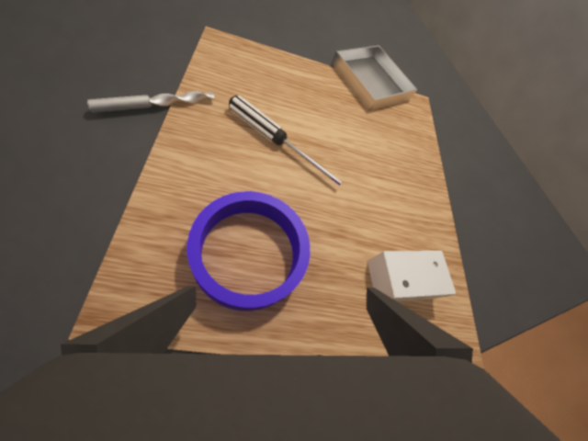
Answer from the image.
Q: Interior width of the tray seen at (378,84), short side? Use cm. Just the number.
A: 8
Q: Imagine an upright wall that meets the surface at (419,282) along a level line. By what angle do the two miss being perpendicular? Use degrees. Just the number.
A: 0
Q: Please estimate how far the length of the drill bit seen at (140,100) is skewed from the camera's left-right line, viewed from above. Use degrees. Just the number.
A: 24
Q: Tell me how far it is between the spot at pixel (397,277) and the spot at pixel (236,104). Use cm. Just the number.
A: 23
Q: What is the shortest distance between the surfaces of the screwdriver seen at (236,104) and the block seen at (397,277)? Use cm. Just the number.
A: 8
